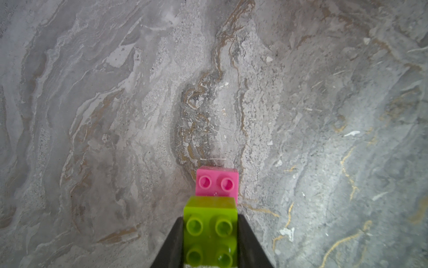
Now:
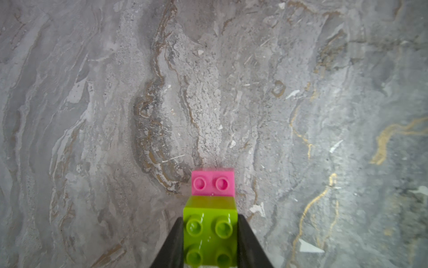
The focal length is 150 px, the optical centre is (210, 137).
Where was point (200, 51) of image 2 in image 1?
[269, 58]
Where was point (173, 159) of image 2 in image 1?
[212, 160]
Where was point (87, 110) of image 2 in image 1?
[127, 79]
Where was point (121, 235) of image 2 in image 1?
[138, 220]
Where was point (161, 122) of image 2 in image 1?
[208, 119]
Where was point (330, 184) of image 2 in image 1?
[363, 229]
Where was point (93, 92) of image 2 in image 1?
[140, 62]
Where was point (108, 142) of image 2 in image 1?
[145, 121]
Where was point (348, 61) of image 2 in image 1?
[414, 118]
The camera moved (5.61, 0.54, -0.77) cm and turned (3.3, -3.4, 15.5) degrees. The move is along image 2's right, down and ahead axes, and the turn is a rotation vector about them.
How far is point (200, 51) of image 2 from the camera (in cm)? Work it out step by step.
Match in image 1: (269, 58)
Lens distortion: small, but non-square pixels can throw off triangulation
Estimated depth ≈ 15.5 cm
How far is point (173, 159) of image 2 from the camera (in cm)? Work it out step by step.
Match in image 1: (212, 160)
Lens distortion: small
Corrected for the turn = (212, 160) rotated by (-3.3, 3.4, -15.5) degrees = (228, 166)
Shift in x = 228 - 173 = 55 px
Pixels from centre = 228 - 210 = 18 px
Depth = (focal length * move right - pixels from centre * move ahead) / shift = (150 * 5.61 - 18 * (-0.77)) / 55 = (841.5 - (-13.86)) / 55 = 855.36 / 55 = 15.6 cm
